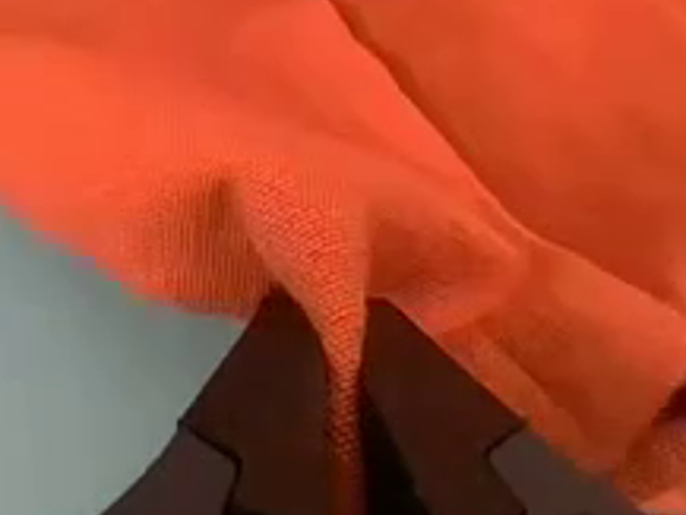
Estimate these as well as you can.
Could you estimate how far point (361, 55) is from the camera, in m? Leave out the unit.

0.175

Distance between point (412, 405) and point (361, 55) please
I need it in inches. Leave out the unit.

4.1

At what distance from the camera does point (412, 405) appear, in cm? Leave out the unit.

8.0

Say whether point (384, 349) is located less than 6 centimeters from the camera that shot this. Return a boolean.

False

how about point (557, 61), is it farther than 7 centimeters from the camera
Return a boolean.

True

